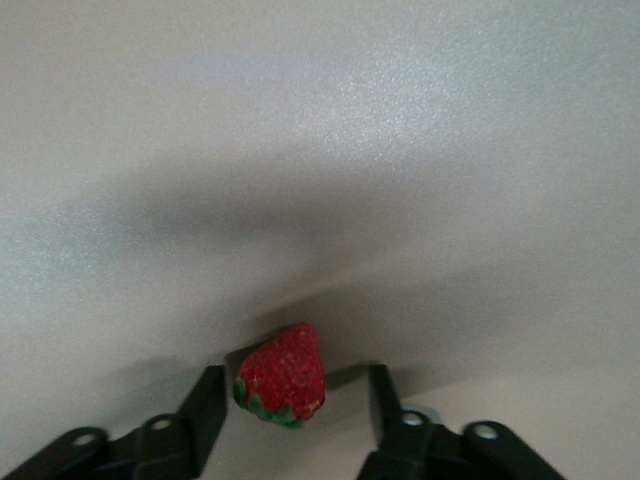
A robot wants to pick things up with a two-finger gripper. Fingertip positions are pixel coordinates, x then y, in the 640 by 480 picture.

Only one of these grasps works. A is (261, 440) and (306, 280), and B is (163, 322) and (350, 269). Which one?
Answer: A

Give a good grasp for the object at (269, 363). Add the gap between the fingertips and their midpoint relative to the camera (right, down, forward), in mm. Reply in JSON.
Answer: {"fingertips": [[214, 353], [353, 383]], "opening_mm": 54, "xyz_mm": [-14, 48, 146]}

